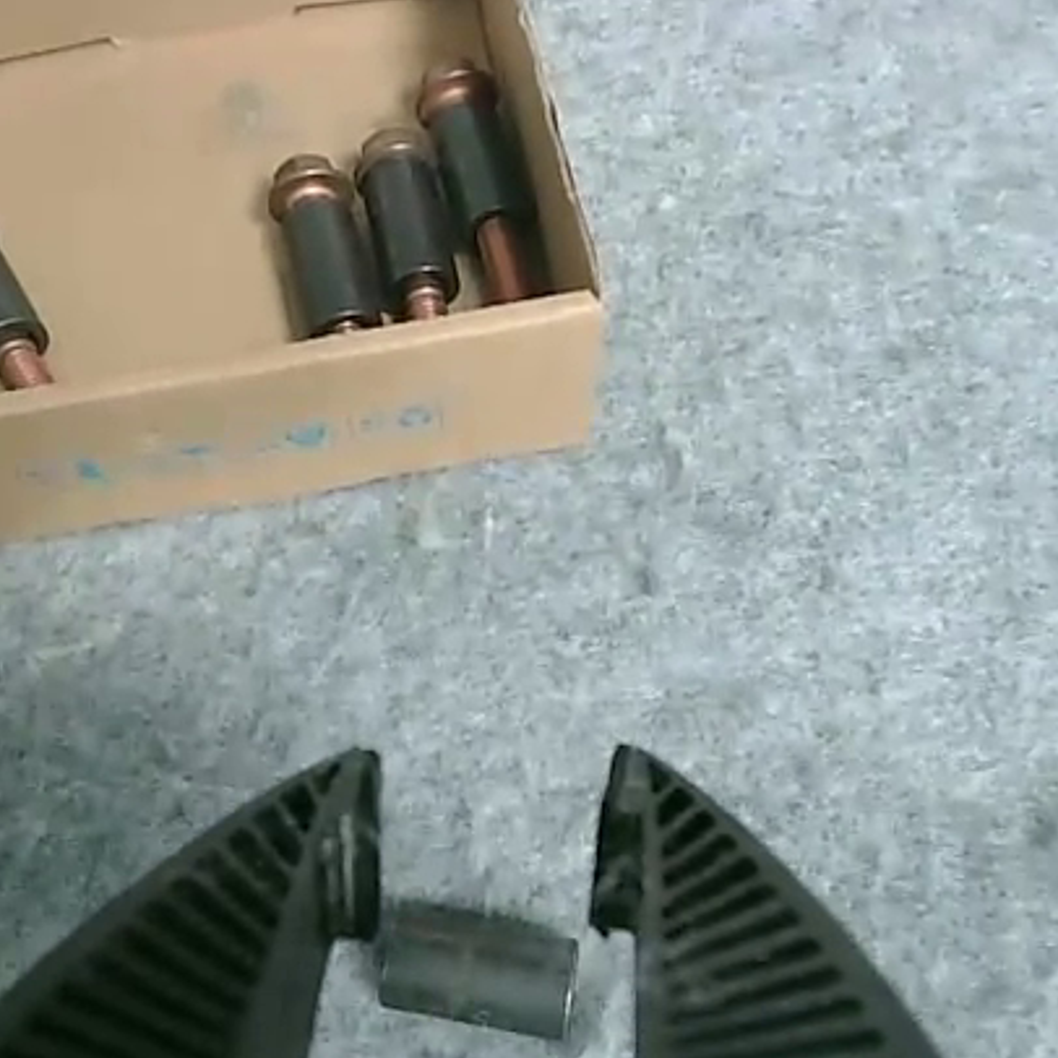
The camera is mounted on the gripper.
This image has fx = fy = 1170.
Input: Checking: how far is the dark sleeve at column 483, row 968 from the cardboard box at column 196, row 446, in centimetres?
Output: Roughly 11.4 centimeters in a straight line.
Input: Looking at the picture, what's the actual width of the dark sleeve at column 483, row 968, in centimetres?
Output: Probably around 1.9 centimeters.
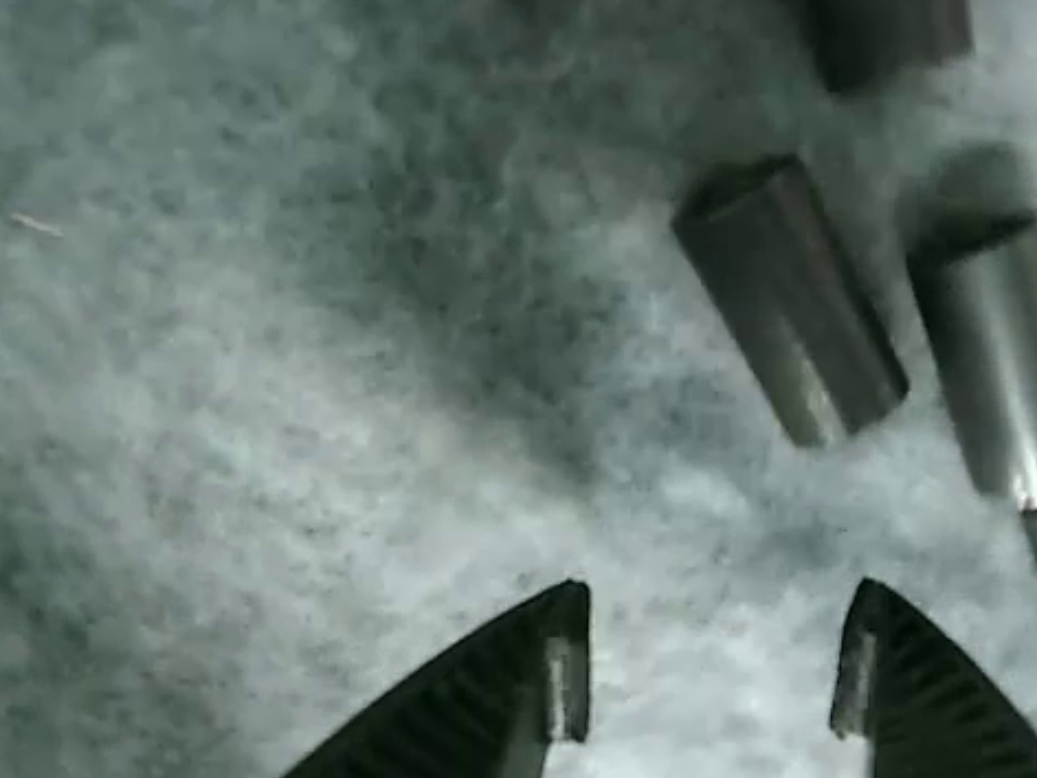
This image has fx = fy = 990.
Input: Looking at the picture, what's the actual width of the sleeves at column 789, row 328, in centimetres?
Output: Probably around 1.7 centimeters.
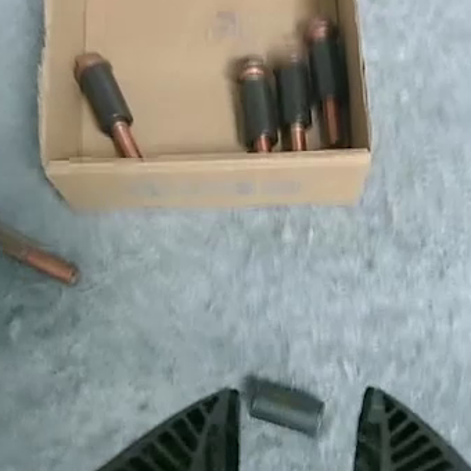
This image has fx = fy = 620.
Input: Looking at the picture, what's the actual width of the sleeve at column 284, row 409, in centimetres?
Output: Probably around 1.9 centimeters.
